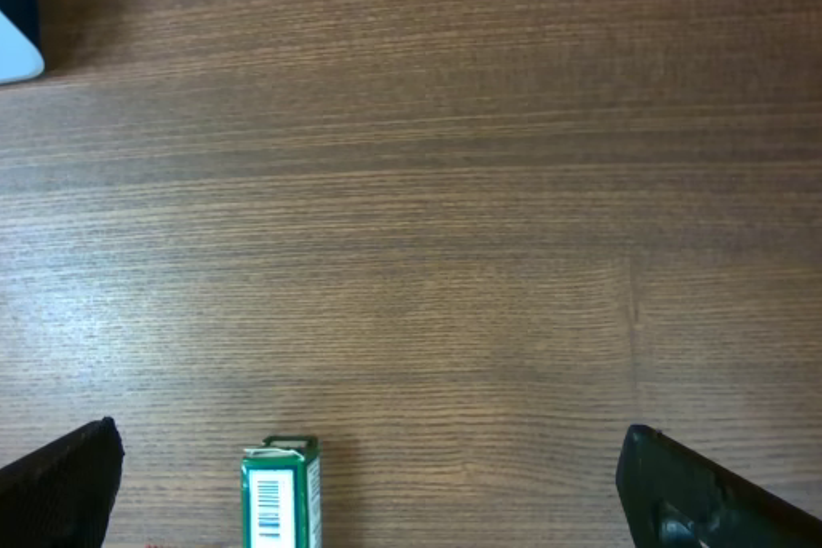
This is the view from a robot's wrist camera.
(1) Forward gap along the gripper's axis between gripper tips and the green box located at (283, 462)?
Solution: 7.9 centimetres
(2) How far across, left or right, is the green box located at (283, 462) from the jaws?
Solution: left: 3.4 centimetres
